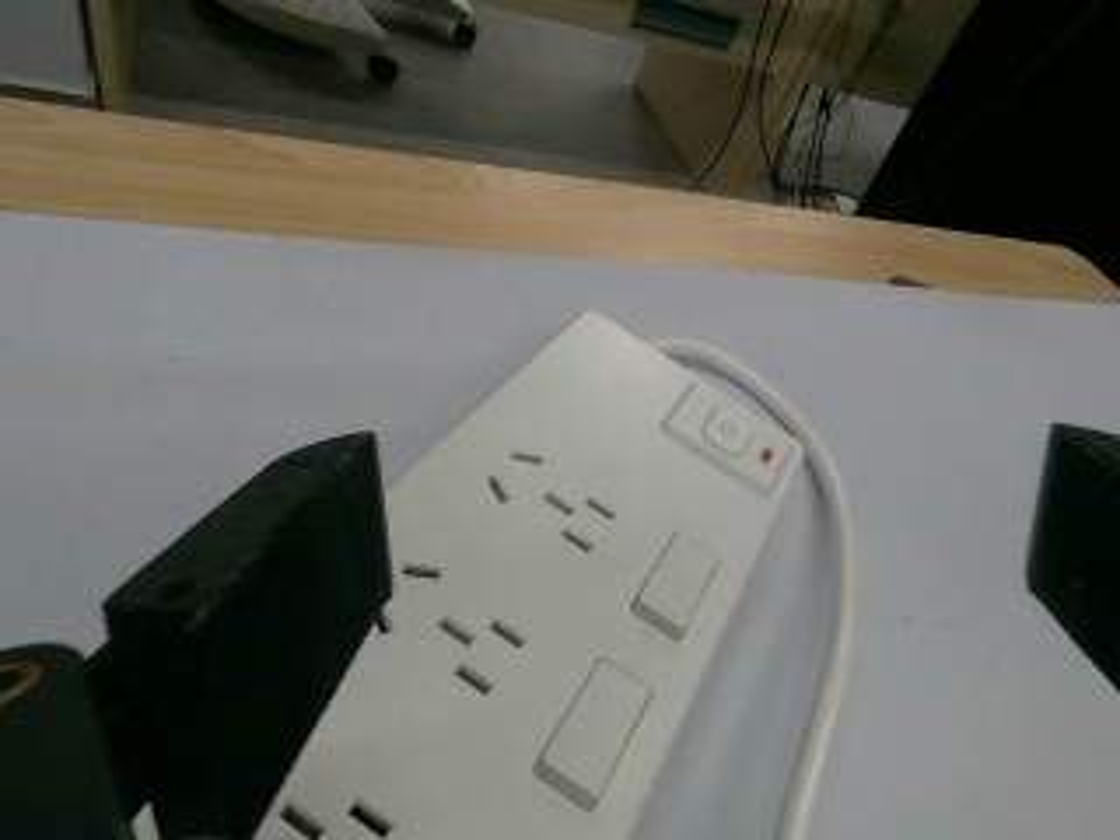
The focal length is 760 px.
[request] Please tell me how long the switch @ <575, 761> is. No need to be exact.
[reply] approx. 1 in
